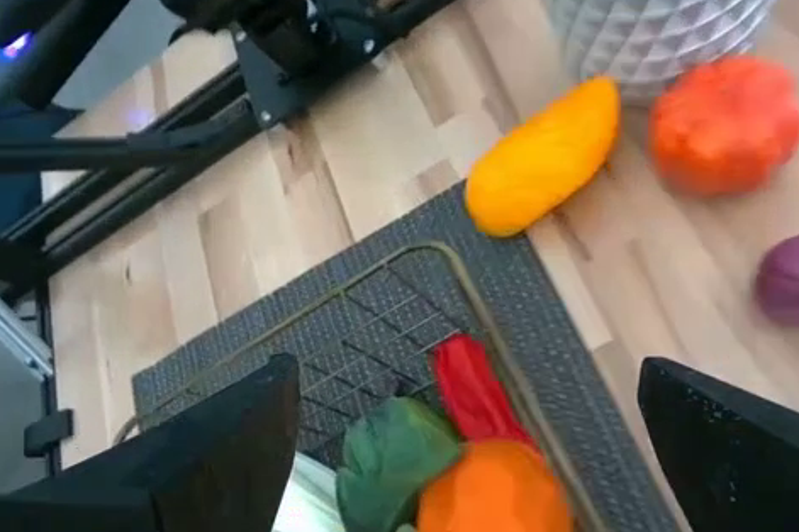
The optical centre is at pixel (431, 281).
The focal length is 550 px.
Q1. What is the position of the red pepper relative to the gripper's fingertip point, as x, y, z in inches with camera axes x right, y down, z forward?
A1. 0.7, 1.8, 7.9

